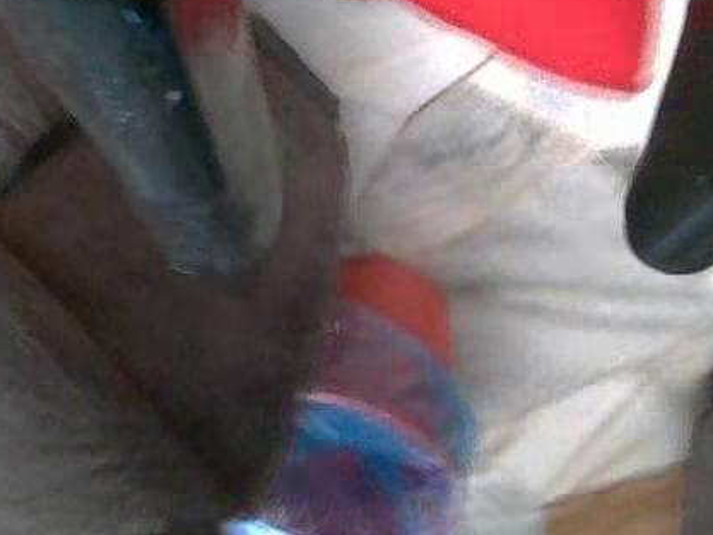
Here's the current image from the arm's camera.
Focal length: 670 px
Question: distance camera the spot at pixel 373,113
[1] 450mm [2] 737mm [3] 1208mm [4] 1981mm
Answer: [2]

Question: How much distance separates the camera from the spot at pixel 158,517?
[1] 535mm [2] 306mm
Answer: [2]

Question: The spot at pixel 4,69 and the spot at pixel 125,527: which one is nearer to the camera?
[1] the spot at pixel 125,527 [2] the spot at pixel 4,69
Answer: [1]

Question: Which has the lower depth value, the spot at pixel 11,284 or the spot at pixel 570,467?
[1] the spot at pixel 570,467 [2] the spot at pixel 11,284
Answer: [2]

